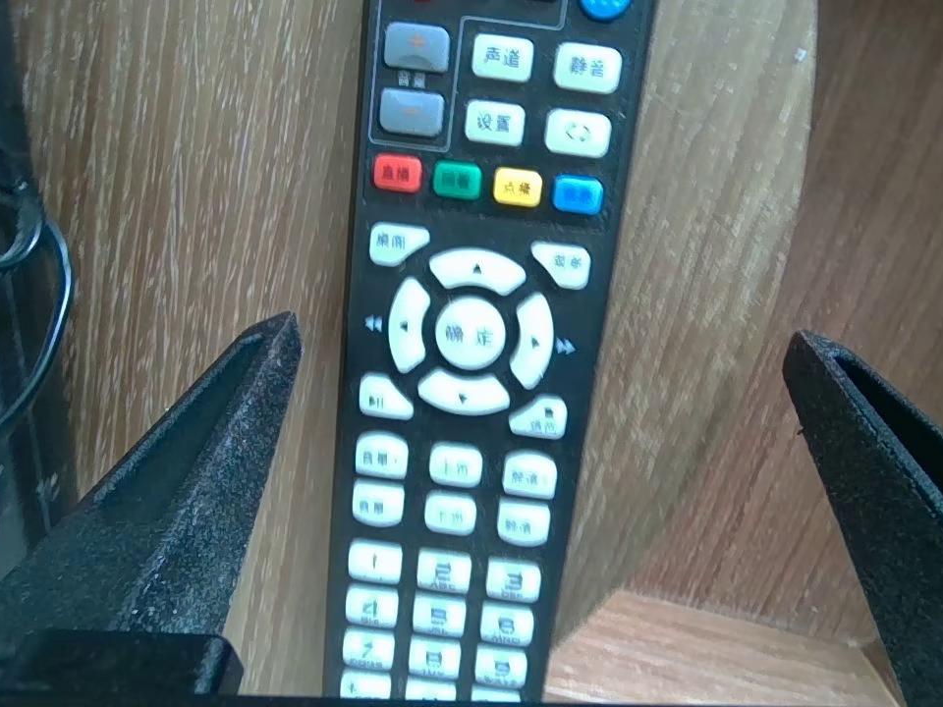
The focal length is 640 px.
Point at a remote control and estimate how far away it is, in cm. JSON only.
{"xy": [499, 99], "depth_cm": 11.1}
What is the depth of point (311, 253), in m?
0.137
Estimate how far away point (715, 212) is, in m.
0.130
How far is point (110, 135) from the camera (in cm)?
13.1
